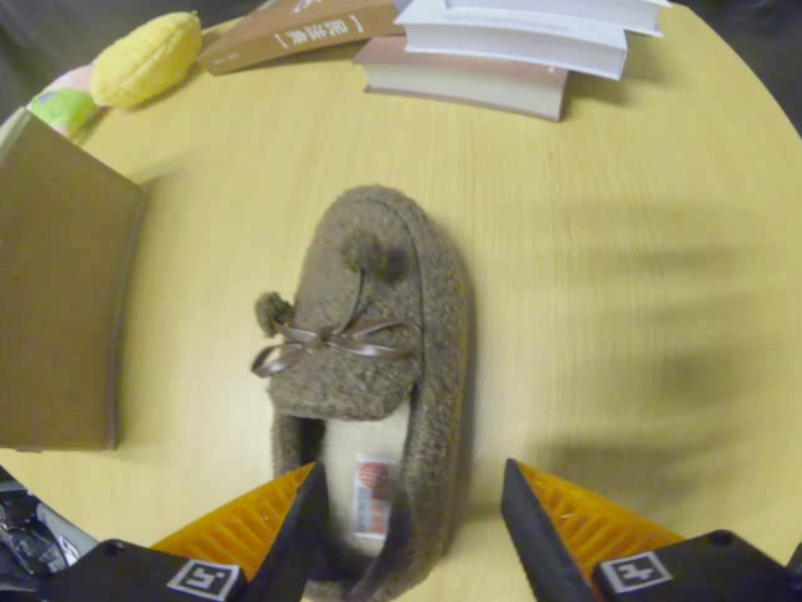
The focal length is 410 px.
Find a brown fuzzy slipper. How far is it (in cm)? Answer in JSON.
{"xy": [366, 360], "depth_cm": 15.5}
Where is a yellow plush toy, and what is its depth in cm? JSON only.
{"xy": [140, 66], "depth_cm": 31.3}
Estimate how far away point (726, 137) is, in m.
0.23
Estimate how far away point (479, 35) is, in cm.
22.6
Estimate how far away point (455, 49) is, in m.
0.25
